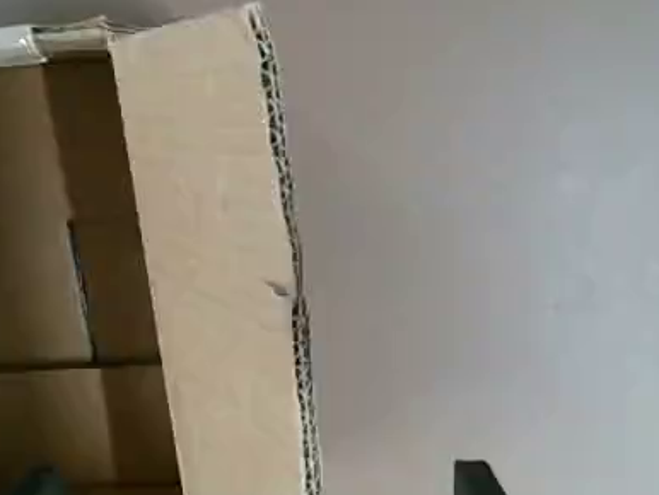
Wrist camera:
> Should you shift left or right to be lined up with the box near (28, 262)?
left
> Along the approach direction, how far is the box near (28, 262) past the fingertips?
33 centimeters
